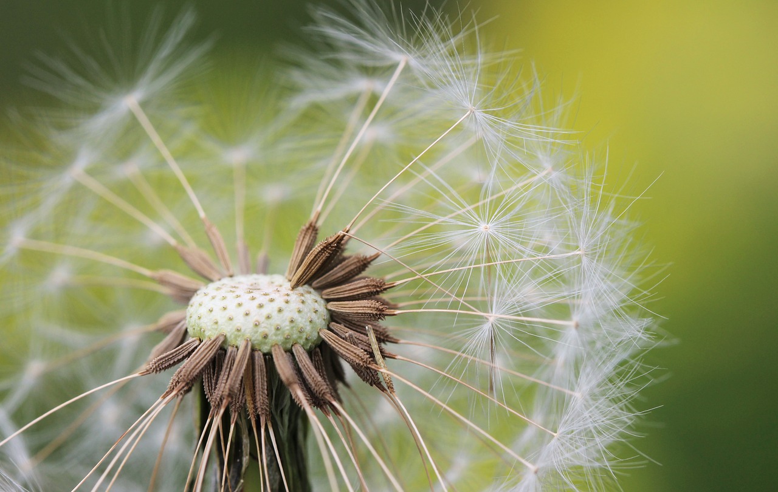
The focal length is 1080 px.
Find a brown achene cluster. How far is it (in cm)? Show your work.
Pixel: (291, 367)
Opposite edges: (141, 372), (389, 304)
Apparent size = sqrt((389 - 141)^2 + (372 - 304)^2) = 257 px
Real size ≈ 1.2 cm
Depth = focal length * real size / apparent size = 1080 * 1.2 / 257 = 5.0 cm
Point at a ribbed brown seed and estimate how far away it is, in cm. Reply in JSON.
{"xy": [237, 380], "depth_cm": 5.0}
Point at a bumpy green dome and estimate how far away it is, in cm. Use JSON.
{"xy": [258, 313], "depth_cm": 5.1}
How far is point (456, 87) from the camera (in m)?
0.058
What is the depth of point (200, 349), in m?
0.050
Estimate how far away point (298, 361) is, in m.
0.051
